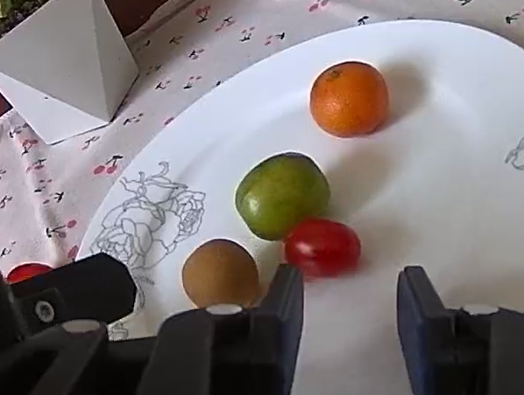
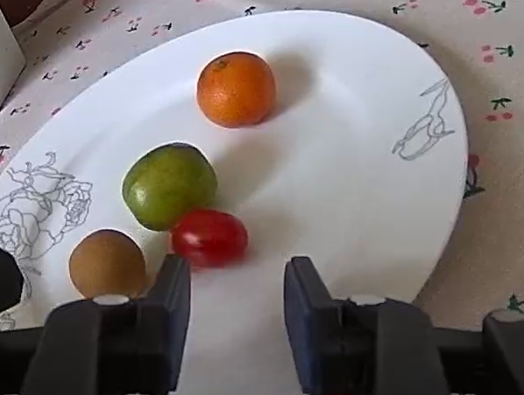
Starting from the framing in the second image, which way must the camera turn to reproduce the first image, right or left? left
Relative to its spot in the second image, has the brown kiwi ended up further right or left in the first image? right
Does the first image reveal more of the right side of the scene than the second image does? no
